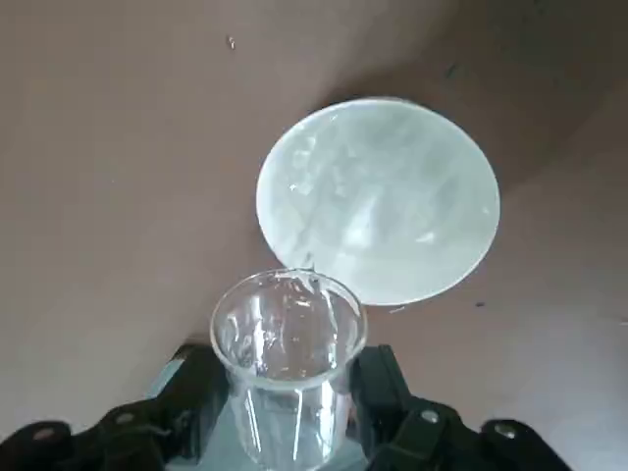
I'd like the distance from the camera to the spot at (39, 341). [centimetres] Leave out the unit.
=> 42.0
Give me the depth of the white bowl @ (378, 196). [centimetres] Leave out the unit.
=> 22.1
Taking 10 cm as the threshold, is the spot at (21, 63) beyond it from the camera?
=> yep
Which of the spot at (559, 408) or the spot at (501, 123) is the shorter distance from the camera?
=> spot at (501, 123)
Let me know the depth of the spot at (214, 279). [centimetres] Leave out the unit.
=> 30.5
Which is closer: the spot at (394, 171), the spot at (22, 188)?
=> spot at (394, 171)
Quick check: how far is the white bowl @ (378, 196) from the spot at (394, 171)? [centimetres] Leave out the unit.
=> 1.8
